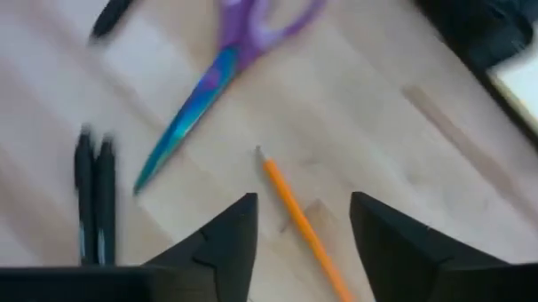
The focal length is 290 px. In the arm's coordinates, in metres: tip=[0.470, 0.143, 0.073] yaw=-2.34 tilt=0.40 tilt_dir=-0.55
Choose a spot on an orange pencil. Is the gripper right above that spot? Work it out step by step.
Orange pencil: pixel (305, 233)
Spot straight below the gripper: (310, 191)
Gap right in the image ~ -0.003 m
Gap up in the image ~ -0.026 m
Image right, in the arm's axes = (cos(yaw), sin(yaw)) = (cos(-2.34), sin(-2.34)) = (-0.696, -0.718)
Image up, in the arm's axes = (-sin(yaw), cos(yaw)) = (0.718, -0.696)
Move = gap right * image right + gap up * image up = -0.003 * (-0.696, -0.718) + (-0.026) * (0.718, -0.696) = (-0.017, 0.020) m
Target = tip + move = (0.470, 0.143) + (-0.017, 0.020) = (0.453, 0.163) m
Distance to move = sqrt((-0.017)**2 + 0.020**2) = 0.026 m
Lined up (within 0.02 m)? 0.026 >= 0.02, so no
